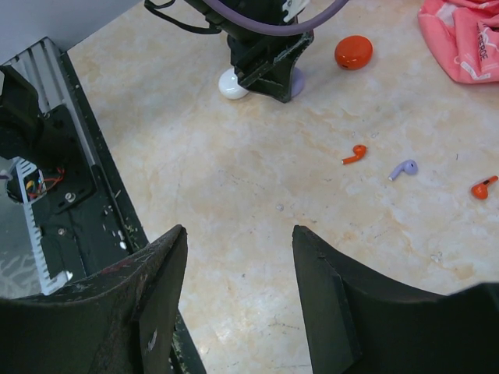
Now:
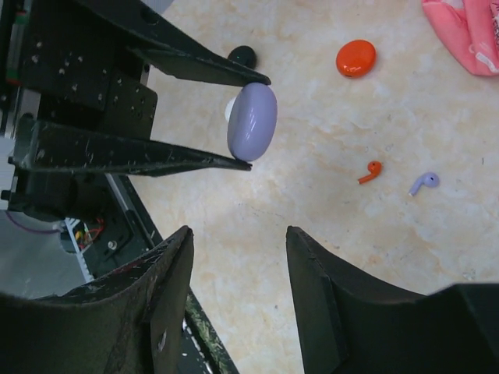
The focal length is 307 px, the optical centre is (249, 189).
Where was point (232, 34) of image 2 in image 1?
hidden
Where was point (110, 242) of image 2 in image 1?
[68, 194]
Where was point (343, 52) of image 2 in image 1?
[343, 44]
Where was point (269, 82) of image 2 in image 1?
moved
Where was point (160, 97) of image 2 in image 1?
[151, 59]
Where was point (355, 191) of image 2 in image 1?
[338, 170]
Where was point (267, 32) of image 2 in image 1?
hidden
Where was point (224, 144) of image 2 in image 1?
[213, 113]
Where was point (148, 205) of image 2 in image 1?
[119, 162]
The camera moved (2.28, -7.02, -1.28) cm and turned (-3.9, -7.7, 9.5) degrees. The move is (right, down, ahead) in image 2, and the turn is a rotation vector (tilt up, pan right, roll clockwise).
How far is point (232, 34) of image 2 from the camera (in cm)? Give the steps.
Same point in image 1: hidden, so can't triangulate
Depth ≈ 50.3 cm
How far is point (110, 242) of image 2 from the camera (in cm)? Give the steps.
Same point in image 1: (68, 194)
Lens distortion: small
With the camera's turn undone = (68, 194) rotated by (3.9, 7.7, -9.5) degrees = (121, 198)
Parallax in y = 198 - 242 = -44 px
Pixels from centre = 198 - 189 = 9 px
Depth = (focal length * move down - pixels from centre * move ahead) / parallax = (307 * (-7.02) - 9 * (-1.28)) / (-44) = (-2155.14 - (-11.52)) / (-44) = -2143.62 / (-44) = 48.7 cm
